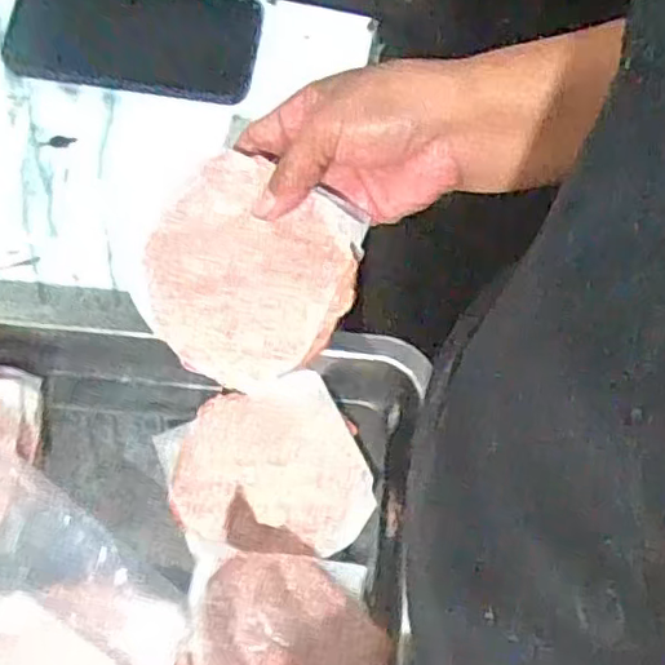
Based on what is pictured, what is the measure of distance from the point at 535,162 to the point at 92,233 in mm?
307

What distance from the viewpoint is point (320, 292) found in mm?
397

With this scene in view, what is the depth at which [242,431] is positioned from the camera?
1.547ft

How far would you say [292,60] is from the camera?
570 mm

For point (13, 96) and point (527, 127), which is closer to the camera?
point (527, 127)

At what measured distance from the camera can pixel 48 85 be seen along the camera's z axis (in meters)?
0.562

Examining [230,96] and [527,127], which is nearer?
[527,127]

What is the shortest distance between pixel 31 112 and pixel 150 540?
0.305m

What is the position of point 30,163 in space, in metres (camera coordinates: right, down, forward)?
(-0.205, -0.114, 0.550)

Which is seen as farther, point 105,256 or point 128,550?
point 105,256

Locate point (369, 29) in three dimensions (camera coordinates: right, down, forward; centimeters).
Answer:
(2.7, -21.6, 57.4)

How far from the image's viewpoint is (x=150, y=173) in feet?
1.785

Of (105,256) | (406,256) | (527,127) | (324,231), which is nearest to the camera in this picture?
(527,127)

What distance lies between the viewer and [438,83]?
1.137ft

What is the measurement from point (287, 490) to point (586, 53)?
28.1 centimetres

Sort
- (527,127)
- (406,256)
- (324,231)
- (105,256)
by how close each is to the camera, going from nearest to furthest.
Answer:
(527,127) → (324,231) → (406,256) → (105,256)

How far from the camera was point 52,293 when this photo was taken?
520 millimetres

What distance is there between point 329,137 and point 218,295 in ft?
0.336

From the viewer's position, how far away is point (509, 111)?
1.124 ft

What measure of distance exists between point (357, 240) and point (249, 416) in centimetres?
13.6

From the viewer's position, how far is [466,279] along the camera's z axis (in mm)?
437

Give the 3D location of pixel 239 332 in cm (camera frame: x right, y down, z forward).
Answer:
(-4.7, 0.0, 40.9)

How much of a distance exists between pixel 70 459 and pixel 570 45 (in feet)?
1.177
